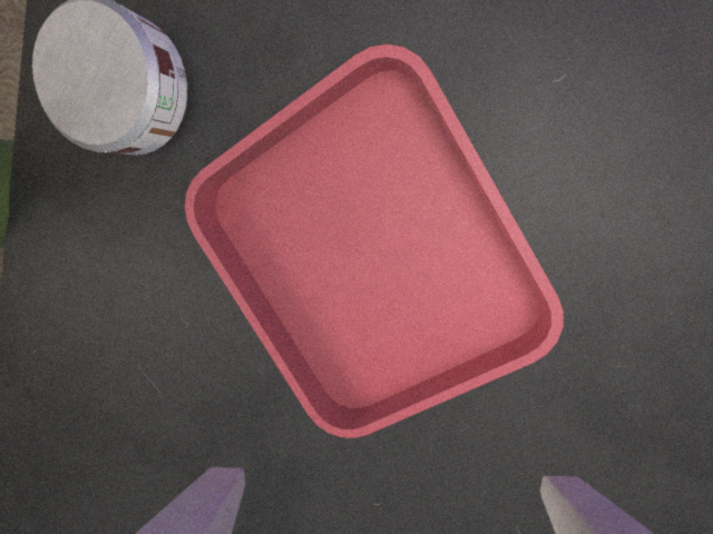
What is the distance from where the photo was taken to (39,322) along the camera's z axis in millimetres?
318

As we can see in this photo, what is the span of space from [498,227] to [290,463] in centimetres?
22.7

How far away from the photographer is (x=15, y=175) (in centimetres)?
29.4

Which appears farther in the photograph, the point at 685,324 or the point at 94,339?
the point at 94,339

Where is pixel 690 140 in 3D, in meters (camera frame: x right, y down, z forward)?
(0.175, -0.066, 0.208)

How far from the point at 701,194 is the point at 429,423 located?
0.677ft

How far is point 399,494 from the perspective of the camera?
0.936 ft

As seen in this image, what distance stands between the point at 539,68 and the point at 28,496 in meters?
0.53

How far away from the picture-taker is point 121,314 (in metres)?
0.30

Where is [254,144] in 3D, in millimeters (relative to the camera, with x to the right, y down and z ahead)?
(-58, -70, 226)

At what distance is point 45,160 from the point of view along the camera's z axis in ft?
0.94

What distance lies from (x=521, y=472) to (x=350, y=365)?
0.440 ft

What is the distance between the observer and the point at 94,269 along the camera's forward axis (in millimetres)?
297

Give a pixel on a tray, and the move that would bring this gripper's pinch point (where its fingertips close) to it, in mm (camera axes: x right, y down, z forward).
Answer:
(373,248), offset (4, -55, 168)

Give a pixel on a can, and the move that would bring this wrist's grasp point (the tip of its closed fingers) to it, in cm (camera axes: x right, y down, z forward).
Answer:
[109, 78], offset (-14.8, -15.1, 14.5)

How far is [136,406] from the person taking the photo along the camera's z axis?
0.32 meters

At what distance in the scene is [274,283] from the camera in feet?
0.88
